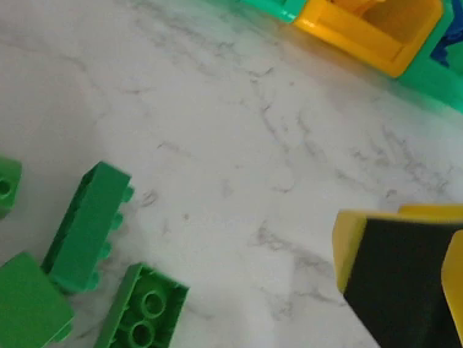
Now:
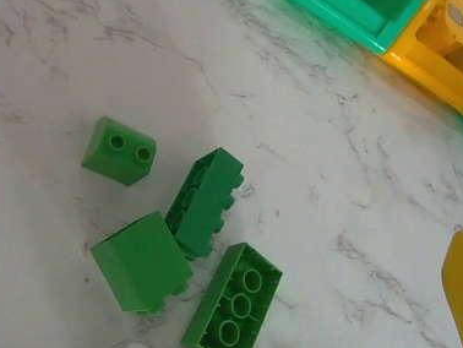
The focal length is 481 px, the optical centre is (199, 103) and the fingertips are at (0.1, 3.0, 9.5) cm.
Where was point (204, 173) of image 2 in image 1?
[85, 193]
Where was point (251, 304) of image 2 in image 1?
[154, 330]
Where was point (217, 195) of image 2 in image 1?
[100, 217]
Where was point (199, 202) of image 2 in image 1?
[77, 230]
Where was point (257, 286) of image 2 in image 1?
[160, 308]
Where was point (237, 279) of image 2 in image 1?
[135, 306]
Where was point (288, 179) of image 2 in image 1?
[196, 176]
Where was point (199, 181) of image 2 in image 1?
[81, 203]
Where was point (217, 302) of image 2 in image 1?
[111, 337]
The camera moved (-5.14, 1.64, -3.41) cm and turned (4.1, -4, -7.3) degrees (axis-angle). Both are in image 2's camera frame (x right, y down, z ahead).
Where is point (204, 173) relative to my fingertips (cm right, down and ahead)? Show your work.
Match in image 1: (85, 193)
Lens distortion: small
Without the rotation = (85, 193) rotated by (-4.1, 4, 7.3) degrees = (106, 214)
Disparity in x = 106 - 204 = -98 px
Pixels from centre = 106 - 199 = -93 px
Depth = (focal length · move right - pixels from centre · move ahead) / disparity = (481 · (-5.14) - (-93) · (-3.41)) / (-98) = (-2472.34 - 317.13) / (-98) = -2789.47 / (-98) = 28.5 cm
Right of the camera = (x - centre x) · depth / focal length = (204 - 199) · 28.5 / 481 = 0.3 cm
Down from the camera = (y - centre y) · depth / focal length = (173 - 103) · 28.5 / 481 = 4.1 cm
From the fingertips = (right, down, depth) - fingertips = (0.3, 4.1, 28.5) - (0.1, 3.0, 9.5) = (0.2, 1.1, 19.0) cm
Is that point where the fingertips would close? no
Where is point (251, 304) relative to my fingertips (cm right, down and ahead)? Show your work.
Match in image 1: (154, 330)
Lens distortion: small
Without the rotation = (154, 330) rotated by (-4.1, 4, 7.3) degrees = (155, 366)
Disparity in x = 155 - 251 = -96 px
Pixels from centre = 155 - 199 = -44 px
Depth = (focal length · move right - pixels from centre · move ahead) / disparity = (481 · (-5.14) - (-44) · (-3.41)) / (-96) = (-2472.34 - 150.04) / (-96) = -2622.38 / (-96) = 27.3 cm
Right of the camera = (x - centre x) · depth / focal length = (251 - 199) · 27.3 / 481 = 3.0 cm
Down from the camera = (y - centre y) · depth / focal length = (304 - 103) · 27.3 / 481 = 11.4 cm
From the fingertips = (right, down, depth) - fingertips = (3.0, 11.4, 27.3) - (0.1, 3.0, 9.5) = (2.9, 8.4, 17.8) cm
Is that point where the fingertips would close? no
